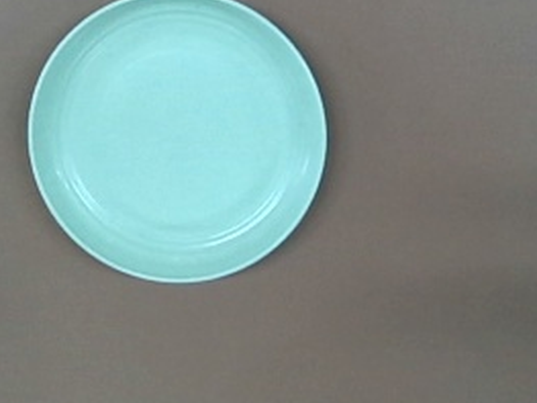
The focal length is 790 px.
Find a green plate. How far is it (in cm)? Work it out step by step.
Position in the image: (178, 115)
Edge pixels: (29, 136), (325, 136)
Size in the image = 325 - 29 = 296 px
Actual size ≈ 19.9 cm
Distance from the camera = focal length * actual size / size in the image = 790 * 19.9 / 296 = 53.1 cm
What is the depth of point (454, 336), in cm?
58.0
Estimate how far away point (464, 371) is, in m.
0.58
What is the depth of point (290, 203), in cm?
54.4
